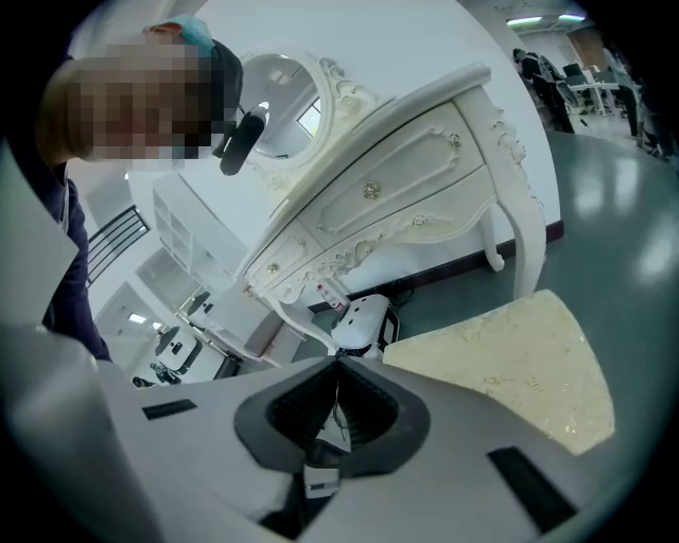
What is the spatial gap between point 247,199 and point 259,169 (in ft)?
0.854

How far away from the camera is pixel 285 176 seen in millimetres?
663

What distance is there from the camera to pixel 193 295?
1701 mm

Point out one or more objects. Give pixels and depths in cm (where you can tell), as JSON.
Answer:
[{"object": "cushioned seat", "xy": [510, 371]}, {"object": "white ornate desk", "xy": [403, 179], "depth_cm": 23.2}]

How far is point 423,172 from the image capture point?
8.32 inches

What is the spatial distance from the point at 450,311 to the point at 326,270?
1.999 feet

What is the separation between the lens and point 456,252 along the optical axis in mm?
665

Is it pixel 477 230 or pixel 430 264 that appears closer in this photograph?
pixel 477 230

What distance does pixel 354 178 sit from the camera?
26.2 cm

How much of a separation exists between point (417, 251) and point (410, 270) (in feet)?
0.416

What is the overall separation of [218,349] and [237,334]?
65.36 inches

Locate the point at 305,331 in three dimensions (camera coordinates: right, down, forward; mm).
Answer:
(-177, 310, 770)

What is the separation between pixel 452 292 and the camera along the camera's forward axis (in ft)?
2.237

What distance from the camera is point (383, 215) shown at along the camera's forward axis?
29.6cm

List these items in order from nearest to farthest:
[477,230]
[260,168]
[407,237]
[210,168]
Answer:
[407,237] → [477,230] → [260,168] → [210,168]

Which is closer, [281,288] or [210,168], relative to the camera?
[281,288]

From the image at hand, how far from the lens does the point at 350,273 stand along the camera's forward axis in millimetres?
988

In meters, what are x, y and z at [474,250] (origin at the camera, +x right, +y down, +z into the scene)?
(0.642, -0.094, 0.620)
